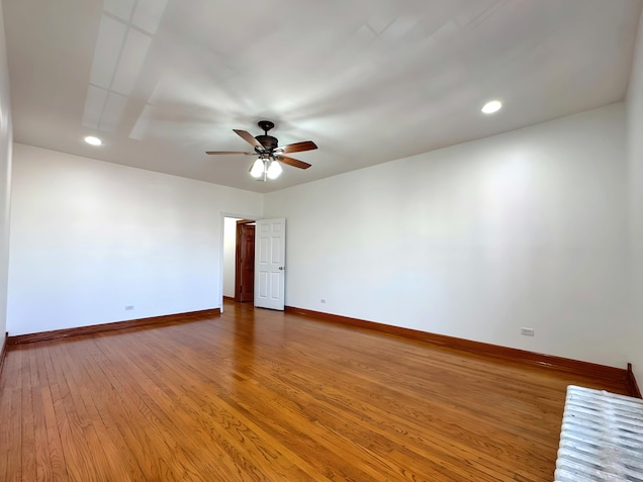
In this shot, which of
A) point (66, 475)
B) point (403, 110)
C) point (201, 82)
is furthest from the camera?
point (403, 110)

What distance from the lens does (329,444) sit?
1.92 m

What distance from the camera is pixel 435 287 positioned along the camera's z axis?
13.9 feet

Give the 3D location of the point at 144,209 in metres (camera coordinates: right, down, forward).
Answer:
(-3.31, -0.58, 5.30)

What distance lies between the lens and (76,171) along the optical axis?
460cm

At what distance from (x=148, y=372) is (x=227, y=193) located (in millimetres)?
4272

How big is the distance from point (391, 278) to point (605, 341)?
8.41 ft

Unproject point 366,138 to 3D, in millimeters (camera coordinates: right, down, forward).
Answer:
(612, -1385, 3857)

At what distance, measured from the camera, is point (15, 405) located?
2364 mm

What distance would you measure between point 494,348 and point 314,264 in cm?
346

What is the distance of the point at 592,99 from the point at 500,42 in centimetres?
168

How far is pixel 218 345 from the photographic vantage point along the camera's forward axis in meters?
4.01

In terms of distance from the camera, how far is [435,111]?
3121 mm

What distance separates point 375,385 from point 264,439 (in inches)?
49.5

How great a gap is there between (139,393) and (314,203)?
14.4ft

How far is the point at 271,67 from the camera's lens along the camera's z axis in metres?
2.39

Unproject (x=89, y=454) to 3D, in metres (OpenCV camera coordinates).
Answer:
(-1.47, 1.35, 1.80)

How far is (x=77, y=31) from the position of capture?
6.73 ft

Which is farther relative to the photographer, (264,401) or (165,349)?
(165,349)

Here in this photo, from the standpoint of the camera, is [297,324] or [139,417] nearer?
[139,417]

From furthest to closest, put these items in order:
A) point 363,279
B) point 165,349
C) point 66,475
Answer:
point 363,279 → point 165,349 → point 66,475

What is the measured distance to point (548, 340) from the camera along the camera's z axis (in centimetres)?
332

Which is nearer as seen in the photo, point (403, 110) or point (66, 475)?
point (66, 475)
